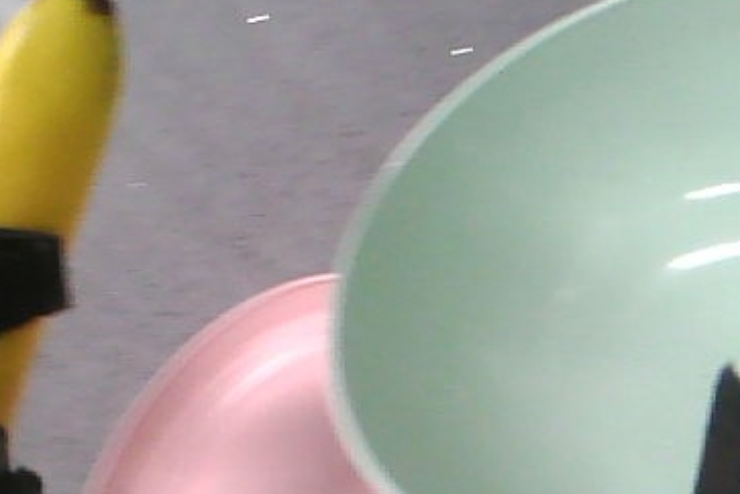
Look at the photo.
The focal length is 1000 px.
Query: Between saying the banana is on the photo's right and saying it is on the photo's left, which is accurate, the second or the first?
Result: the second
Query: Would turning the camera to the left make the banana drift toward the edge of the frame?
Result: no
